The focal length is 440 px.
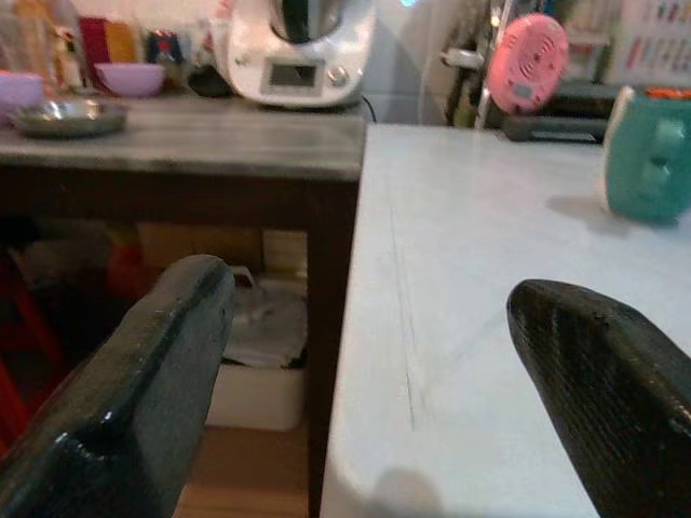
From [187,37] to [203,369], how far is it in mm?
1204

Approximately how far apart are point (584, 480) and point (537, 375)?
0.070 ft

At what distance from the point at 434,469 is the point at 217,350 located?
0.280 ft

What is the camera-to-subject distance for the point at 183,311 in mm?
73

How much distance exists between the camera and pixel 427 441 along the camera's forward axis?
14.8cm

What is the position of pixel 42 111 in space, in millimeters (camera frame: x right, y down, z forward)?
(-456, -218, 651)

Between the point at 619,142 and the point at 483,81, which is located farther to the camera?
the point at 483,81

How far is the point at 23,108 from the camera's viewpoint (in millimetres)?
638

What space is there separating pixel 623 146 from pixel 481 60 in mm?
577

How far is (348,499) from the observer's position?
0.131m

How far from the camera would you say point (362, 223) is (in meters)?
0.341

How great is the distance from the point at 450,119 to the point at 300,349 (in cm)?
64.3

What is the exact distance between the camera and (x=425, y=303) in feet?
0.771

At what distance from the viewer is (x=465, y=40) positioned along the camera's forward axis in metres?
0.904

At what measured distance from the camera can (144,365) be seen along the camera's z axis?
0.062 meters

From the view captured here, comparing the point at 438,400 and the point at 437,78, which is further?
the point at 437,78

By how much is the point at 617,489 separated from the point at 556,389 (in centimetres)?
2.0

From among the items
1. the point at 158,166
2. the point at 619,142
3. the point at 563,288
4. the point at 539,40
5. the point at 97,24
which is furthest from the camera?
the point at 97,24

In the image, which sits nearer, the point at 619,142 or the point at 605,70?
the point at 619,142

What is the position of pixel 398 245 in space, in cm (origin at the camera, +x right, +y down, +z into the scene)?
(3.5, -0.8, 30.5)

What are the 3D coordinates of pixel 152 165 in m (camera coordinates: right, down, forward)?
(-0.233, -0.110, 0.521)

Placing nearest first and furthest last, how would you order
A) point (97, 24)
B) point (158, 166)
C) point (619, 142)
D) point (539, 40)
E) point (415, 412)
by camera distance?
1. point (415, 412)
2. point (619, 142)
3. point (158, 166)
4. point (539, 40)
5. point (97, 24)

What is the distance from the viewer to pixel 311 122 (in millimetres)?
769
